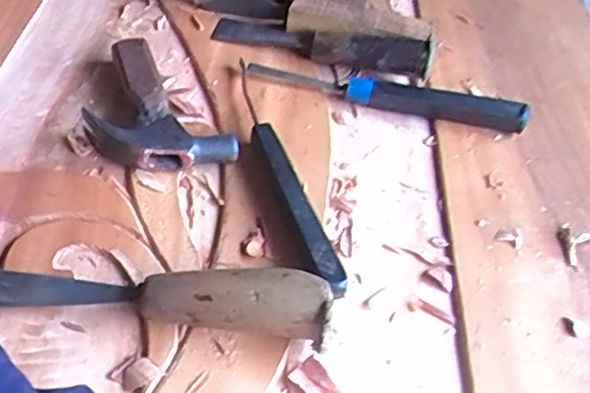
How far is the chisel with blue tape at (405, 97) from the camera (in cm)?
52.5
